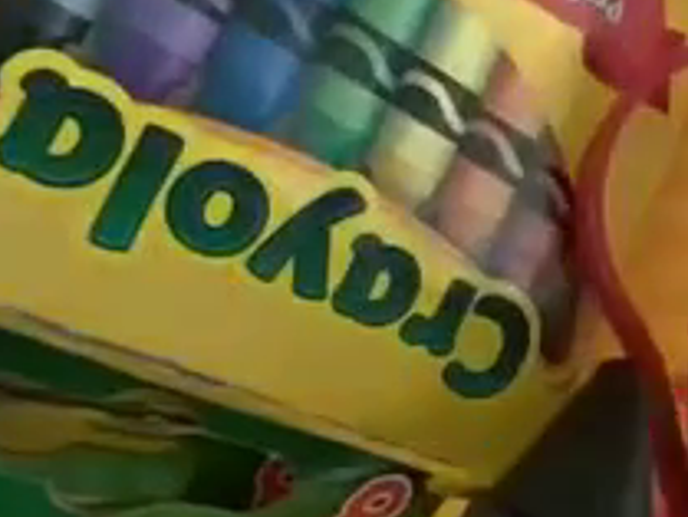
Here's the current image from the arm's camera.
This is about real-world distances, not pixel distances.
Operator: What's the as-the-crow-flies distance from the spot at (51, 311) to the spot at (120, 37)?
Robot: 1.9cm
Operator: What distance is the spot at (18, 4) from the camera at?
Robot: 7.5cm
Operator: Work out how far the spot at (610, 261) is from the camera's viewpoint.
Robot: 10.4cm
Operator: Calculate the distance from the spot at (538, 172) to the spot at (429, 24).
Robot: 1.8cm
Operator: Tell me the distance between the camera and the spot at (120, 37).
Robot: 7.9cm
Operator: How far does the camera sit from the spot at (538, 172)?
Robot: 9.8cm
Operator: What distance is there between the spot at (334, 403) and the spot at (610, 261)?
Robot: 3.2cm
